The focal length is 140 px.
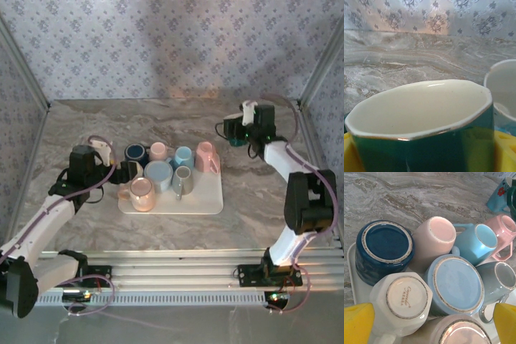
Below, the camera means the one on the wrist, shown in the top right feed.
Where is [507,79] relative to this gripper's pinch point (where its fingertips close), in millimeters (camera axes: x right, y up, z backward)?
(96, 44, -78)

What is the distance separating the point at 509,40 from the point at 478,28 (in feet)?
0.261

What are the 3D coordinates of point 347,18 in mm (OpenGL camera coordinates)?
(-233, 193, -383)

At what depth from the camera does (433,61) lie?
0.324 m

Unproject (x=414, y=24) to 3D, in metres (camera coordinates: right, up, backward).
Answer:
(-0.041, 0.160, -0.359)

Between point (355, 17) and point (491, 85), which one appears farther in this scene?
point (355, 17)

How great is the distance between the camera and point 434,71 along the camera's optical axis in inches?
12.18

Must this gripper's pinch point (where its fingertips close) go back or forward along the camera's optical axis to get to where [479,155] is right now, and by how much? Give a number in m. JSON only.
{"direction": "back", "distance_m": 0.032}

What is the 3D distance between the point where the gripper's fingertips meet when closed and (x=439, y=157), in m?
0.040

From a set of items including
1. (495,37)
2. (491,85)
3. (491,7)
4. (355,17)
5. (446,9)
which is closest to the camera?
(491,85)

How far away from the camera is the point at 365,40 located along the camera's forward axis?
386 mm

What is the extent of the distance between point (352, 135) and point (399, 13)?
0.343 metres

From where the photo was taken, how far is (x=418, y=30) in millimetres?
371

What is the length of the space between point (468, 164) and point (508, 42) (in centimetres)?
35.1

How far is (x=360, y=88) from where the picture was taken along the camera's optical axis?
302 millimetres

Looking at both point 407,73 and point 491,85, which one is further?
point 407,73

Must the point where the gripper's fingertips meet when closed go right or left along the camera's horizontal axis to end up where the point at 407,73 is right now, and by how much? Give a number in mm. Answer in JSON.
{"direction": "left", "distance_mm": 48}

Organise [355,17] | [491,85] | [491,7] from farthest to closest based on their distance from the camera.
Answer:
[355,17] → [491,7] → [491,85]

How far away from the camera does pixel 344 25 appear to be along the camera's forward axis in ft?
1.349

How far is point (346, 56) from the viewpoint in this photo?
0.358m

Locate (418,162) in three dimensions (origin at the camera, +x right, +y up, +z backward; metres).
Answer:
(-0.004, -0.029, -0.053)

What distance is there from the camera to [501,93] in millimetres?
175

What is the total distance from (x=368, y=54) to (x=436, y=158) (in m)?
0.358

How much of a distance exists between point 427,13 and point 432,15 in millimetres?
11

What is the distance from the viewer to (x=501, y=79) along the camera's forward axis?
6.76 inches

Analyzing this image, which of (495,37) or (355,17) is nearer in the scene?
(495,37)

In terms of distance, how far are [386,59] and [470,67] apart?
199mm
